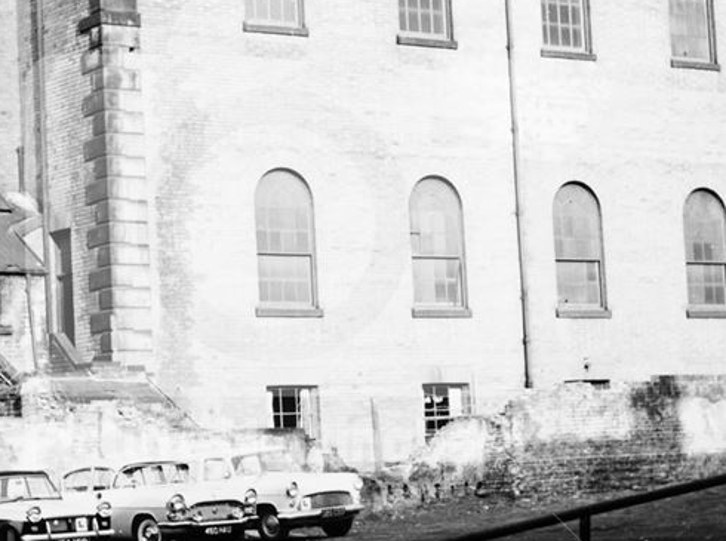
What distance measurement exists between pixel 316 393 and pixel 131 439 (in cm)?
502

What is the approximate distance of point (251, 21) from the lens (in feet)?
108

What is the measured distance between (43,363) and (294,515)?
6610 mm

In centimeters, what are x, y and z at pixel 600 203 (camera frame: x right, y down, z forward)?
(432, -122, 3681)

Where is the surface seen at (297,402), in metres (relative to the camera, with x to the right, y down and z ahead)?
(-1.08, 2.15, 32.87)

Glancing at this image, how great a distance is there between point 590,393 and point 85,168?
28.9ft

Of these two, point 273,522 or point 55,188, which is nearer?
point 273,522

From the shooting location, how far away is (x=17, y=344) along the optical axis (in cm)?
3090

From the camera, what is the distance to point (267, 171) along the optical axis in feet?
108

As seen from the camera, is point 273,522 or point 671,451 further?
point 671,451

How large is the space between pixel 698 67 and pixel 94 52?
500 inches

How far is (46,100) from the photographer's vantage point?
32.7 m

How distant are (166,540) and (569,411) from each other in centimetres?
885

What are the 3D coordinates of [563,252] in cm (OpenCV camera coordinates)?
(361, -32, 3635)

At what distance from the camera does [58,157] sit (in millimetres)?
32286

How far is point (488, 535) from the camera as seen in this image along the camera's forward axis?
31.6ft

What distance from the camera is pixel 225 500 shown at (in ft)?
84.2

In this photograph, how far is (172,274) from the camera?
31.6 meters

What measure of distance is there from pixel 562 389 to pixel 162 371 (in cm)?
635

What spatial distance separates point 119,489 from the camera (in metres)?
25.2
